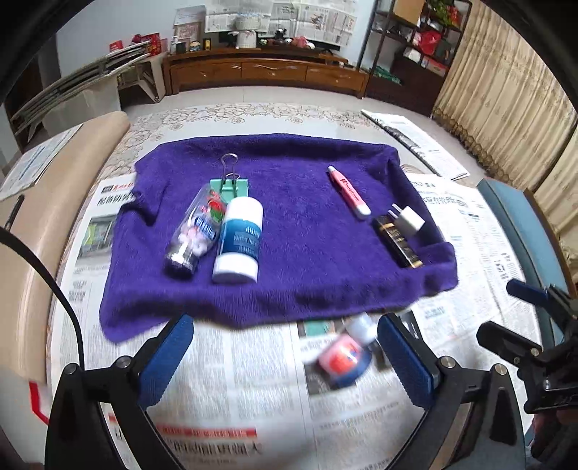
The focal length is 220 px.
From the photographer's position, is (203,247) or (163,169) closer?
(203,247)

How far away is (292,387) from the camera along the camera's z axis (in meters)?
0.150

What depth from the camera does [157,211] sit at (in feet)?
0.670

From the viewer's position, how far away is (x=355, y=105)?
1.561 m

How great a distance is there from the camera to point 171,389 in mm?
134

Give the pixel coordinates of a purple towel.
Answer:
(296, 260)

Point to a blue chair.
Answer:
(520, 224)

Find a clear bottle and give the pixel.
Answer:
[195, 231]

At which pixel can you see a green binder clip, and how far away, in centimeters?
(231, 183), 22.2 centimeters

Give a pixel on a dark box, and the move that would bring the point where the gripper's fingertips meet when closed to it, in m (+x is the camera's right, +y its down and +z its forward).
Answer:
(397, 240), offset (0.122, -0.047, 0.088)

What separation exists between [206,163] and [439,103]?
9.633 ft

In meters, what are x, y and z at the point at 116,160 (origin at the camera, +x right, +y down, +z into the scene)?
(-0.281, -0.152, 0.267)

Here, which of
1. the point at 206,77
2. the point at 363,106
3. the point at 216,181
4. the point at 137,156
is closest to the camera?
the point at 216,181

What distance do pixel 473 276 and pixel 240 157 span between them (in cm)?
36.5

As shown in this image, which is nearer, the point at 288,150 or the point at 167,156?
the point at 167,156

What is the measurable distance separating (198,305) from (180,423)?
0.333 ft

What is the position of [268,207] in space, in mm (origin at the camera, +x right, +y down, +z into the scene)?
(-18, -47, 234)

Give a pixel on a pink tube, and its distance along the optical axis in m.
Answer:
[349,192], 0.247 m

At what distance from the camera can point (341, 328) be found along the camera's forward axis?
18.0 centimetres

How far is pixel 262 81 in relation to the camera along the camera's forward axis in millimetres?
1487

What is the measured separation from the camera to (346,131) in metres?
0.375

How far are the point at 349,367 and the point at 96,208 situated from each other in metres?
0.339

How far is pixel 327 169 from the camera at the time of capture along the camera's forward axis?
28.3 cm
